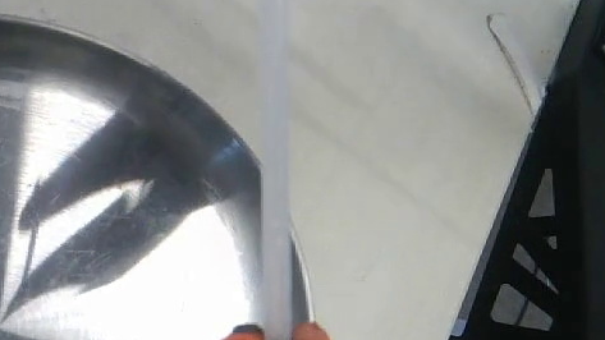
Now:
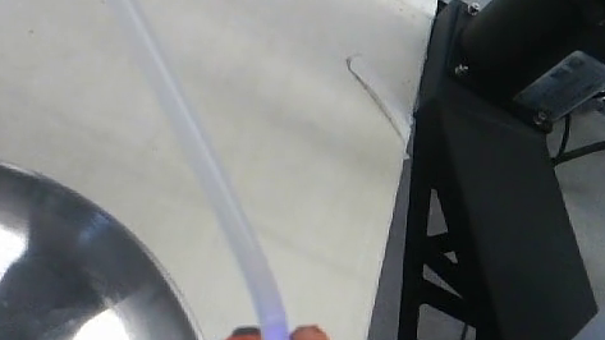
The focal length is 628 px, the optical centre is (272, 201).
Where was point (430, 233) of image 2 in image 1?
[532, 214]
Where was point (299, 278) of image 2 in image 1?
[404, 231]
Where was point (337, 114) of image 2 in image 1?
[468, 72]
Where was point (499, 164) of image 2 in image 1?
out of view
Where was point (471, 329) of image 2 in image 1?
[548, 318]
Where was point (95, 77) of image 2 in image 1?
out of view
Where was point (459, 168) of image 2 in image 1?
[584, 151]
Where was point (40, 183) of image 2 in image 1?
[175, 88]
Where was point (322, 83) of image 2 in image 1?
[459, 37]
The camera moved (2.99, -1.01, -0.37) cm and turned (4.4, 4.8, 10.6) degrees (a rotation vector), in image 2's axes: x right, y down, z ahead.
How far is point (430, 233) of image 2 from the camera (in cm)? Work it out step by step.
Match in image 1: (532, 214)
Lens distortion: small
Corrected for the turn = (532, 214) rotated by (-4.4, -4.8, -10.6) degrees = (475, 219)
Disparity in x = 475 - 430 = 45 px
Pixels from centre = 475 - 272 = 203 px
Depth = (focal length * move right - pixels from centre * move ahead) / disparity = (628 * 2.99 - 203 * (-0.37)) / 45 = (1877.72 - (-75.11)) / 45 = 1952.83 / 45 = 43.4 cm
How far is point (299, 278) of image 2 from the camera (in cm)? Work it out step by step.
Match in image 1: (404, 231)
Lens distortion: small
Corrected for the turn = (404, 231) rotated by (-4.4, -4.8, -10.6) degrees = (358, 259)
Disparity in x = 358 - 299 = 59 px
Pixels from centre = 358 - 272 = 86 px
Depth = (focal length * move right - pixels from centre * move ahead) / disparity = (628 * 2.99 - 86 * (-0.37)) / 59 = (1877.72 - (-31.82)) / 59 = 1909.54 / 59 = 32.4 cm
